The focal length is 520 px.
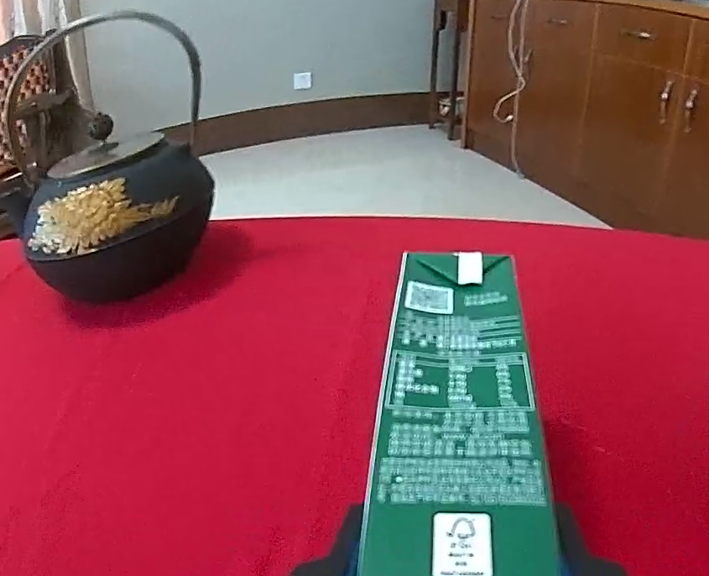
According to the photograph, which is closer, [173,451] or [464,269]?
[464,269]

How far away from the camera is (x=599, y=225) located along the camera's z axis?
1.501 meters

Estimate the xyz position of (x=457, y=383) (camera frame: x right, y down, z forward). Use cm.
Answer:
(2.5, 2.3, 12.0)

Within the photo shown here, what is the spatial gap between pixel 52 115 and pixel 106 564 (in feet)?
7.340

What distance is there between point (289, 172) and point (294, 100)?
0.643 metres

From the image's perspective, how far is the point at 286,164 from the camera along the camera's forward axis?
217.2cm

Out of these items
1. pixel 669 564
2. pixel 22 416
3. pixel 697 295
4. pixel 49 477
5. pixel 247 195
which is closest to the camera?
pixel 669 564

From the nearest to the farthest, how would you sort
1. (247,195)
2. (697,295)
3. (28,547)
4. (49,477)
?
1. (28,547)
2. (49,477)
3. (697,295)
4. (247,195)

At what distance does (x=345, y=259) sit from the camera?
356mm

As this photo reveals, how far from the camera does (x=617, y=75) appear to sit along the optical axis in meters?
1.317

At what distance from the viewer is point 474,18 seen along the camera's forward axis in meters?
1.969

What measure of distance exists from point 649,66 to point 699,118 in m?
0.231

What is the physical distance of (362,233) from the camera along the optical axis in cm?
39.3

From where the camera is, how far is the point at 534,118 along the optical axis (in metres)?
1.750

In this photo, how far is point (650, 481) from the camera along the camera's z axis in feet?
0.562

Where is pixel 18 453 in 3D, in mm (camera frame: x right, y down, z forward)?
(-180, 73, 217)

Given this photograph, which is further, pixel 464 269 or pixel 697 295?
pixel 697 295

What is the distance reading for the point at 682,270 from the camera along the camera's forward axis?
32.4cm

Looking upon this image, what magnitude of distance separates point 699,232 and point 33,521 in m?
1.457

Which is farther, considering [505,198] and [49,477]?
[505,198]

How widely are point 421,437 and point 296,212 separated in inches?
63.00

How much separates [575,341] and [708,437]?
0.091m

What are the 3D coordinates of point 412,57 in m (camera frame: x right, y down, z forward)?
(0.250, -1.233, 2.525)
